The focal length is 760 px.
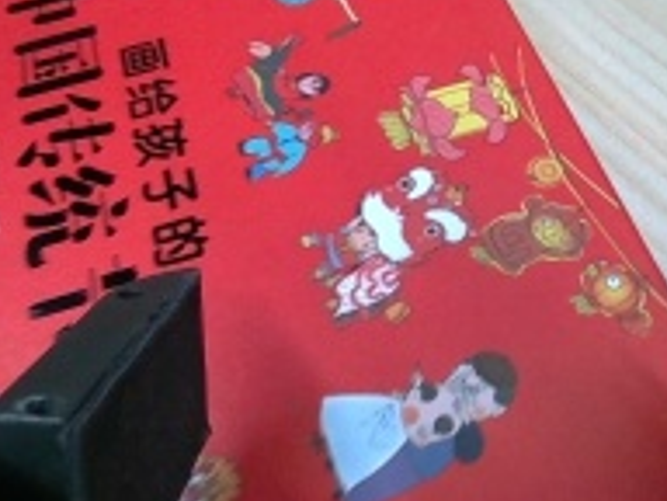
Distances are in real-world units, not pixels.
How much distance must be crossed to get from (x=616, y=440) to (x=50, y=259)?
0.10 meters

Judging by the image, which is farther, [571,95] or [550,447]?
[571,95]

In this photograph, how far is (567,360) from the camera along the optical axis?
4.69 inches

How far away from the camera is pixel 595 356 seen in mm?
119

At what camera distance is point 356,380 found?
12.1 centimetres

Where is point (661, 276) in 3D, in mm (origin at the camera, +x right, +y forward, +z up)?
(56, 124, -4)

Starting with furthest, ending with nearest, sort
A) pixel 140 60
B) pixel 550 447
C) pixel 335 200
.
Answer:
1. pixel 140 60
2. pixel 335 200
3. pixel 550 447

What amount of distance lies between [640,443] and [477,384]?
2.6cm

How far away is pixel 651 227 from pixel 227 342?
7.9 cm

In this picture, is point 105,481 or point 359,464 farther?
point 359,464

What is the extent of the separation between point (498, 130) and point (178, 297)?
7.7 centimetres

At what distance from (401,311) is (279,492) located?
3.4cm

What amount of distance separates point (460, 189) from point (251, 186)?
3.8cm

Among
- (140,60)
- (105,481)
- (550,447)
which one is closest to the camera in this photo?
(105,481)

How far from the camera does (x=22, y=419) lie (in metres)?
0.06

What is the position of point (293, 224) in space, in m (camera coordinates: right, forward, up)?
(-0.007, 0.134, 0.005)

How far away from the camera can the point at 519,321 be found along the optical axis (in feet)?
0.40

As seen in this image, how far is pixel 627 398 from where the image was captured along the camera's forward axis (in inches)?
4.54

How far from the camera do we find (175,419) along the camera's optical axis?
85mm

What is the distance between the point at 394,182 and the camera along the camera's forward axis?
0.14 meters

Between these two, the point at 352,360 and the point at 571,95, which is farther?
the point at 571,95

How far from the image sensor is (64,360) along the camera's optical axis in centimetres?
7.3

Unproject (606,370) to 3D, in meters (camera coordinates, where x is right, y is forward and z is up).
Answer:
(0.044, 0.118, -0.019)
